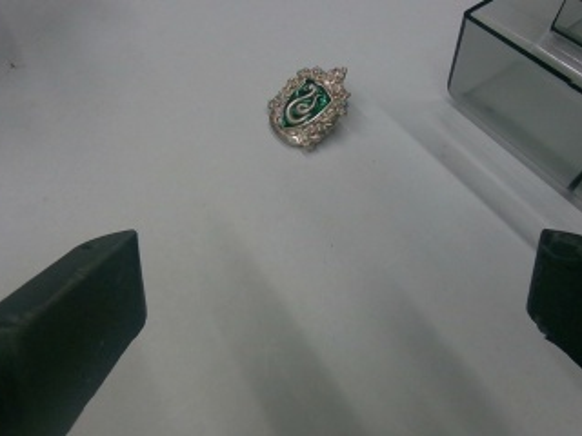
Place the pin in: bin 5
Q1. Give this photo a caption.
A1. An ornate green and silver crest pin lies on a pale surface between dark gripper fingers.

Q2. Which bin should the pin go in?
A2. Bin 5

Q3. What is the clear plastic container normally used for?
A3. Holding or storing small items

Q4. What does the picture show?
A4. A small crest-shaped pin with a green center sits on a whitish surface, with part of a clear plastic container at the upper right and two dark gripper fingers at the sides.

Q5. How far do you reckon point [90, 77] is from the box at [570, 109]? Give it in cm.
A5. 21.8

